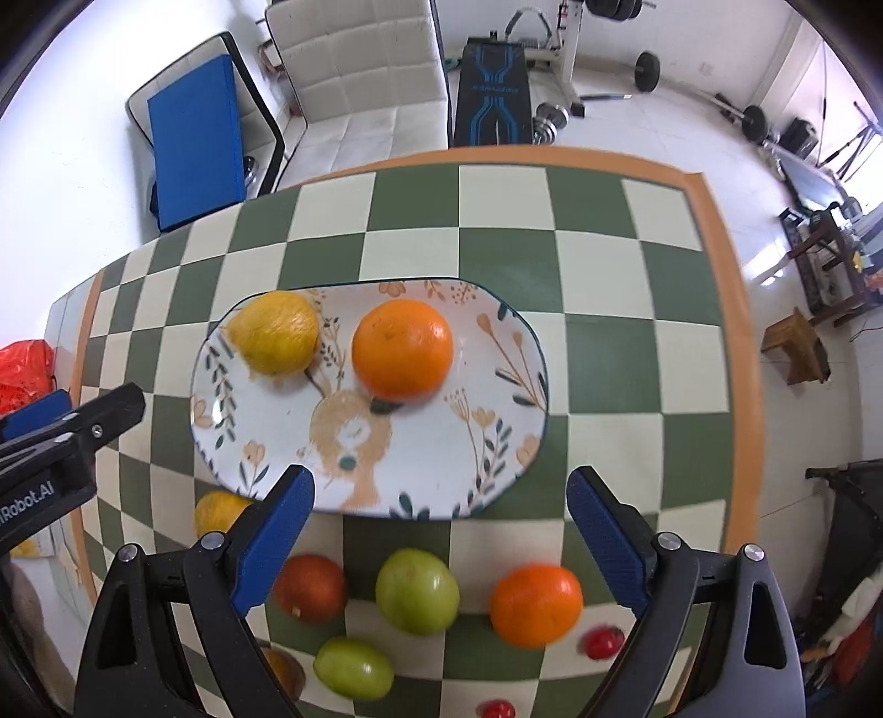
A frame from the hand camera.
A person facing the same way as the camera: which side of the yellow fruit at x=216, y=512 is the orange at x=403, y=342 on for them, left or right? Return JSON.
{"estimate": "right"}

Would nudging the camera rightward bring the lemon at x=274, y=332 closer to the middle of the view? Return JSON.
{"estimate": "no"}

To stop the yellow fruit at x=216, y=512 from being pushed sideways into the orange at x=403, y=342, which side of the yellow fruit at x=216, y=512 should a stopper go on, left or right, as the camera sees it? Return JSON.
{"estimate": "right"}

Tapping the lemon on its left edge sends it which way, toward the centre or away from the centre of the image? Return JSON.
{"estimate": "toward the centre"}

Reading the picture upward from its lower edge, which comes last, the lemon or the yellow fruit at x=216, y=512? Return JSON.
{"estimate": "the lemon"}

